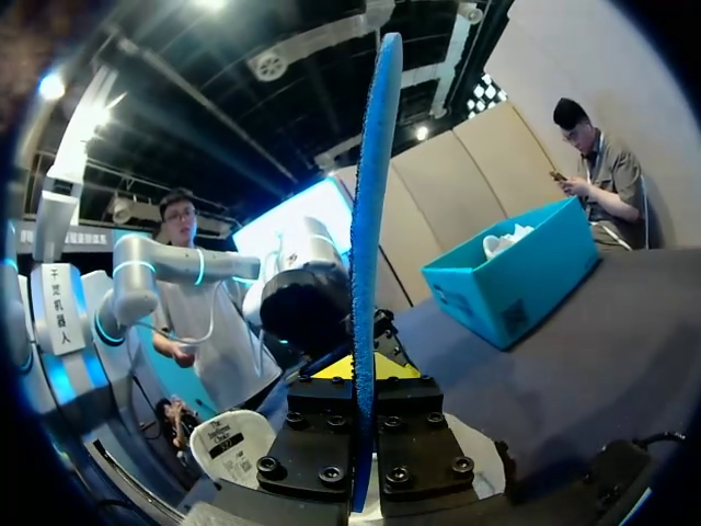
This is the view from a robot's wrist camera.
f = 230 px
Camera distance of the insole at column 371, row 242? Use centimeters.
6.9 cm
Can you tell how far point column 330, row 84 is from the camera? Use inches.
126.6 in
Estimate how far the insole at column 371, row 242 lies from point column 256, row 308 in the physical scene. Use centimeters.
34.1 cm
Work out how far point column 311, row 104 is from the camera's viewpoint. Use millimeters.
3524 mm
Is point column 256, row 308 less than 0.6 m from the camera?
yes
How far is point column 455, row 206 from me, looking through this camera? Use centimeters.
217.4 cm
